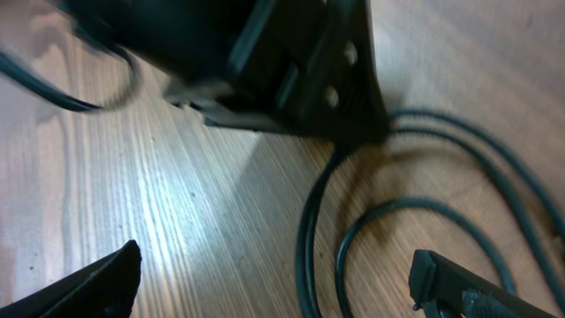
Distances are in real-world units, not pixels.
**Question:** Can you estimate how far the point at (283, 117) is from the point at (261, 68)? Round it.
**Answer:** 2 cm

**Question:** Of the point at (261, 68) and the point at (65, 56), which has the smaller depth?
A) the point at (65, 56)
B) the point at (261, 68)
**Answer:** B)

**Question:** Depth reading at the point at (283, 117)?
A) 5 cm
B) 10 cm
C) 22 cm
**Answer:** B)

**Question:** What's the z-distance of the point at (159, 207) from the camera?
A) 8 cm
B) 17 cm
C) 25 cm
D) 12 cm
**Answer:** C)

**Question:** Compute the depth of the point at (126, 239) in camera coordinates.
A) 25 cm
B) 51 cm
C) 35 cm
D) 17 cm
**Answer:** A)

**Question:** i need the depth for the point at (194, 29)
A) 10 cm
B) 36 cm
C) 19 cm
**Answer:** A)

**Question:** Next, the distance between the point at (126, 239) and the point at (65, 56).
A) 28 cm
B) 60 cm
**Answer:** A)

